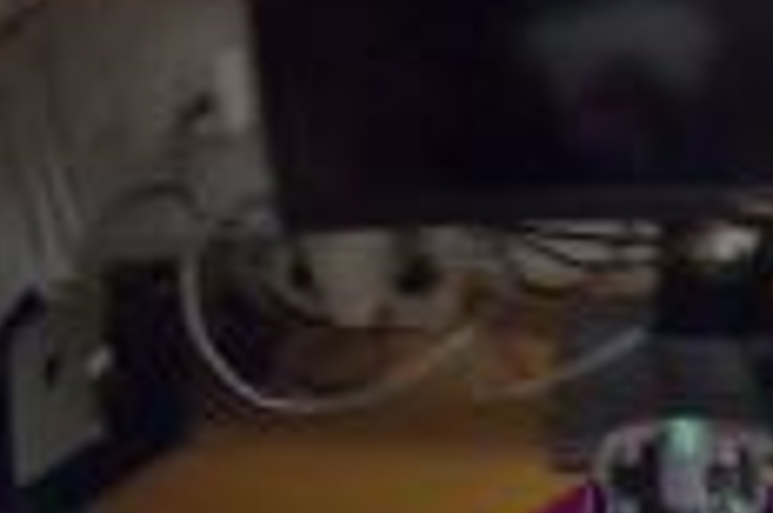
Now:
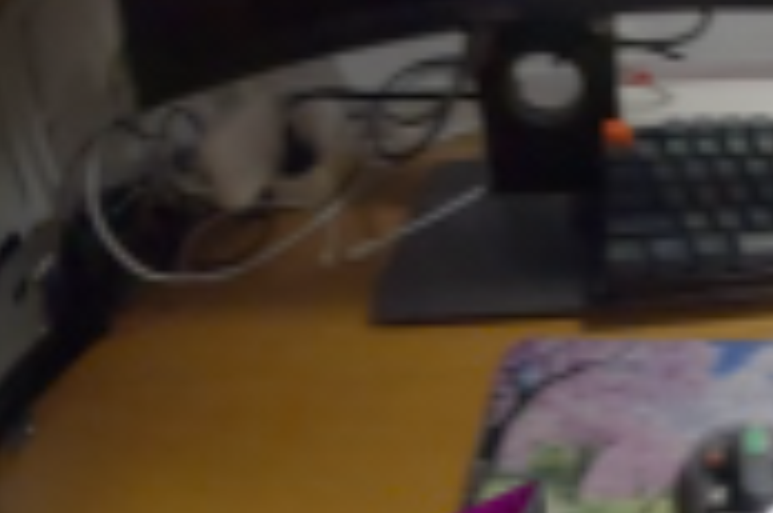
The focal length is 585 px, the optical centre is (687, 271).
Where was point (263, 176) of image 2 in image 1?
[378, 292]
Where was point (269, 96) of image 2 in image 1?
hidden
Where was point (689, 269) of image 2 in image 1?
out of view
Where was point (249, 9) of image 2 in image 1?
[479, 154]
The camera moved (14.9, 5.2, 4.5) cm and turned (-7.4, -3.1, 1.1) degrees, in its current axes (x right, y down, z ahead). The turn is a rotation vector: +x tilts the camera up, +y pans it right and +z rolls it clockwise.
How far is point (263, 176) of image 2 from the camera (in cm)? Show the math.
Match in image 1: (378, 292)
Lens distortion: too large to triangulate
Estimated depth ≈ 42.9 cm
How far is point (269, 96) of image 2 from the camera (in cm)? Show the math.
Match in image 1: hidden, so can't triangulate
Estimated depth ≈ 42.3 cm
